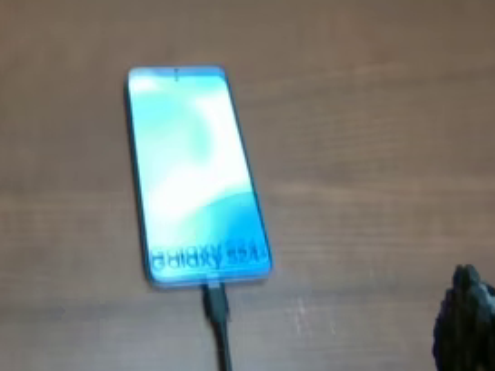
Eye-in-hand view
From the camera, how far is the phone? 0.358 m.
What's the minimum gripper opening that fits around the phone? 0.072 m.
